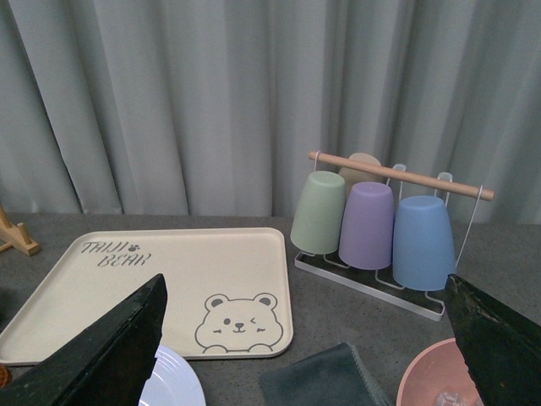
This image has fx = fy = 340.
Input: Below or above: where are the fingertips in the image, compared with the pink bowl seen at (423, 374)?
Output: above
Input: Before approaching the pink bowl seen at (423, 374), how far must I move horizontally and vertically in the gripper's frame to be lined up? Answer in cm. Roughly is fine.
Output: 14 to the right and 23 down
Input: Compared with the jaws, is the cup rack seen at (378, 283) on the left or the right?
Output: right
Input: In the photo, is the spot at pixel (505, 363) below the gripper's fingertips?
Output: yes
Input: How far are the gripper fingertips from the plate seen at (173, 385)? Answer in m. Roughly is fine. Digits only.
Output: 0.33
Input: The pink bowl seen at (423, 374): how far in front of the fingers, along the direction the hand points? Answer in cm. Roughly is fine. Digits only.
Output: 12
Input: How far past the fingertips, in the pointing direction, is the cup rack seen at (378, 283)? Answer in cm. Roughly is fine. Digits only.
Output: 31
